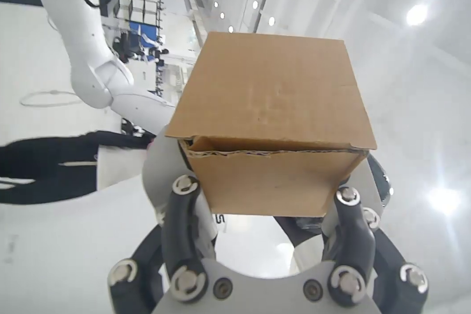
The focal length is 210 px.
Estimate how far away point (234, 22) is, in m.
8.283
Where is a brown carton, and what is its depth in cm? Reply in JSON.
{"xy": [269, 124], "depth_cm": 8.0}
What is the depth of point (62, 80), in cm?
250.5
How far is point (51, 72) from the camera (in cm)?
221.4
